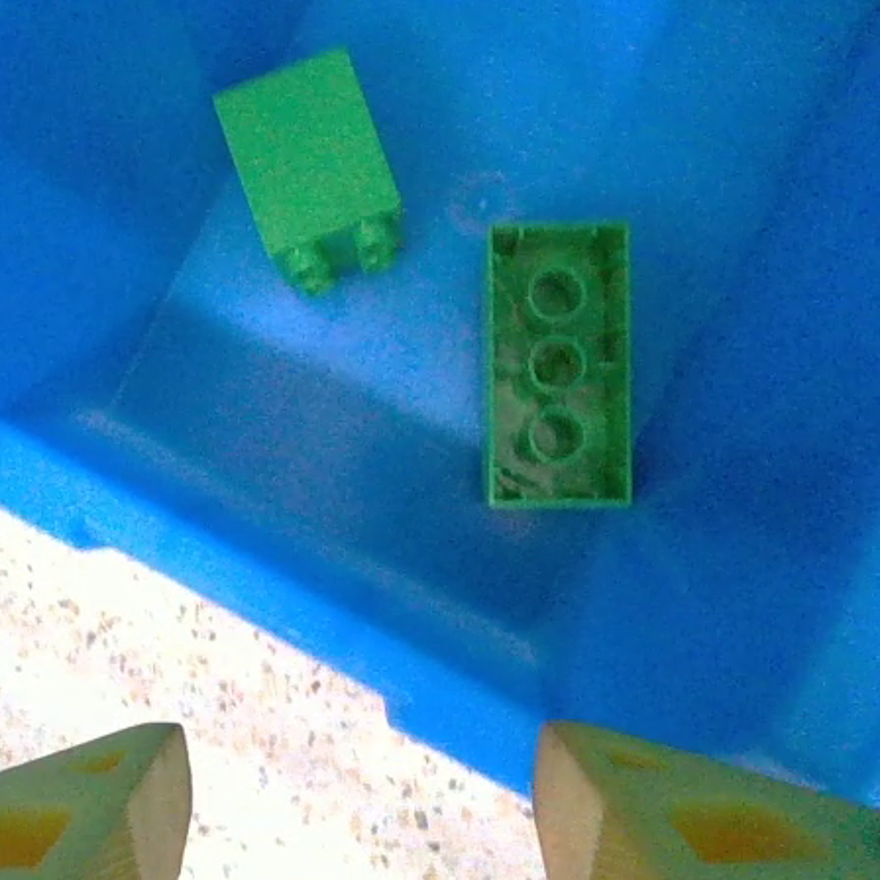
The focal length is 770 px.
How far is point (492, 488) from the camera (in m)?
0.174
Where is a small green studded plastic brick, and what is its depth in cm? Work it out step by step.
Position in the image: (299, 128)
Edges: (278, 72), (347, 266)
Size in the image = sqrt((347 - 278)^2 + (266 - 72)^2) = 206 px
Actual size ≈ 4.5 cm
Distance = focal length * actual size / size in the image = 770 * 4.5 / 206 = 16.8 cm
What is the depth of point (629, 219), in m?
0.193
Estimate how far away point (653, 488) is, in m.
0.169
